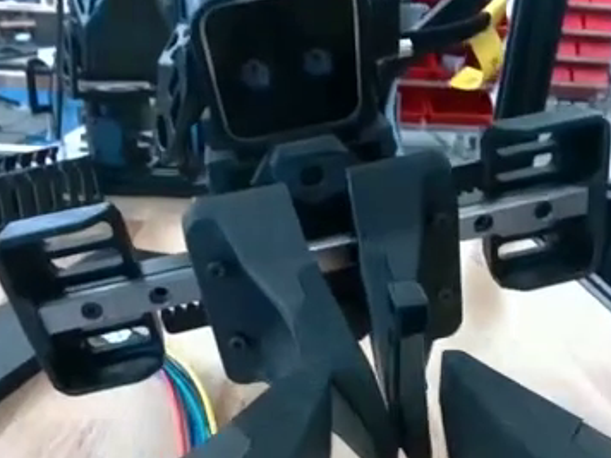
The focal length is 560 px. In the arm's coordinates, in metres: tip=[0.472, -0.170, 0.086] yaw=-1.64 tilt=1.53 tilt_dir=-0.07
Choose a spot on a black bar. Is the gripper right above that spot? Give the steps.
Black bar: at (543, 21)
Where the gripper would land: (381, 388)
Error right in the image ≈ 0.155 m
Error up in the image ≈ 0.410 m
Image right, in the arm's axes = (cos(yaw), sin(yaw)) = (cos(-1.64), sin(-1.64)) = (-0.069, -0.998)
Image up, in the arm's axes = (-sin(yaw), cos(yaw)) = (0.998, -0.069)
Move = error right × image right + error up × image up = 0.155 × (-0.069, -0.998) + 0.410 × (0.998, -0.069) = (0.398, -0.183) m
New position = tip + move = (0.472, -0.170) + (0.398, -0.183) = (0.870, -0.353) m
Distance to move = √(0.398² + (-0.183)²) = 0.438 m
Lined up (within 0.02 m)? 0.438 ≥ 0.02, so no
